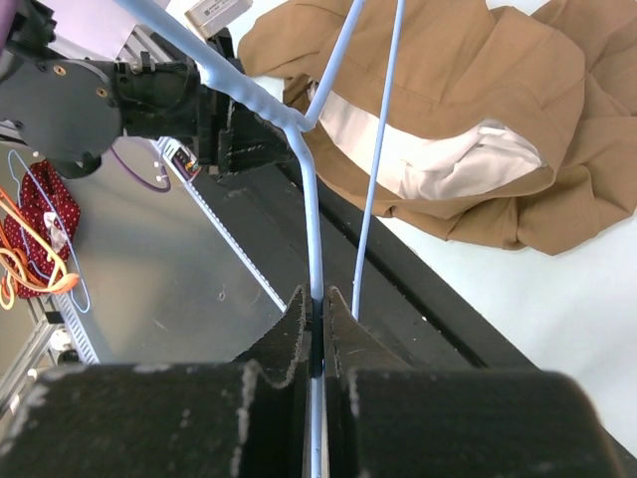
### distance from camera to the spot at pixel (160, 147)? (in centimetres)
about 66 cm

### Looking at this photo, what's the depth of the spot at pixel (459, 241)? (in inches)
about 16 in

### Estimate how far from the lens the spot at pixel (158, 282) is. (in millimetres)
about 625 mm

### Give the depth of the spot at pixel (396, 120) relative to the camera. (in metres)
about 0.37 m

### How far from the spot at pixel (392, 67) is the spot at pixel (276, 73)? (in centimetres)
about 23 cm

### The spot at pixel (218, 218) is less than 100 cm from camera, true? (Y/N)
Y

